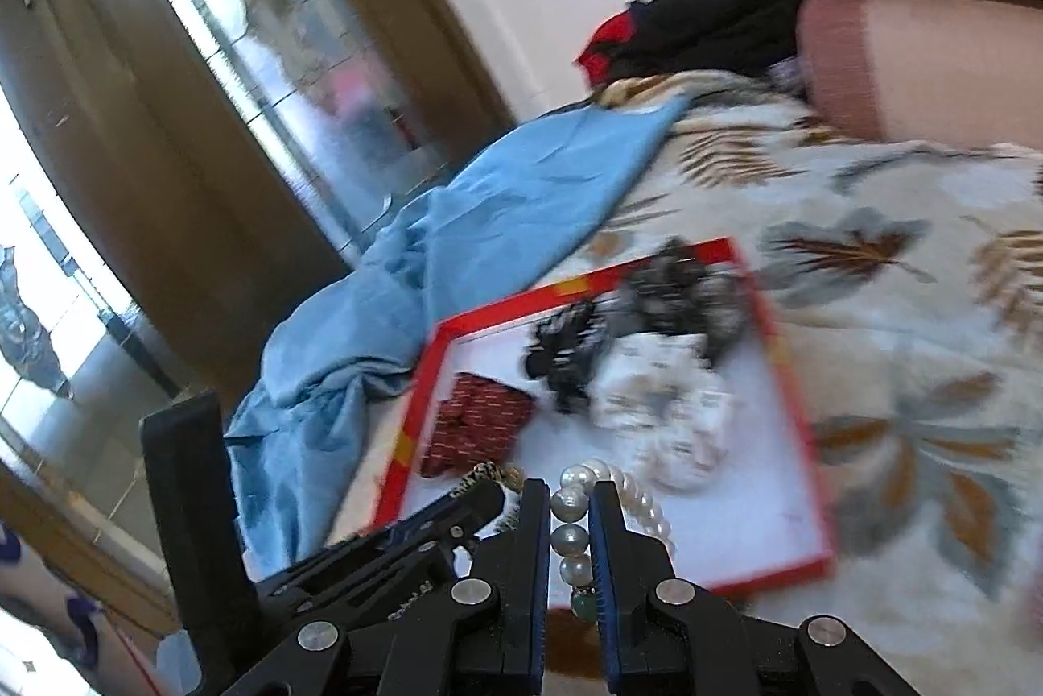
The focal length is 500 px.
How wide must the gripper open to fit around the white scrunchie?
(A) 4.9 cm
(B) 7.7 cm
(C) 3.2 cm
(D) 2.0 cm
(B)
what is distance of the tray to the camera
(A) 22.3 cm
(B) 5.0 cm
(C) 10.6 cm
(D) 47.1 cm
(A)
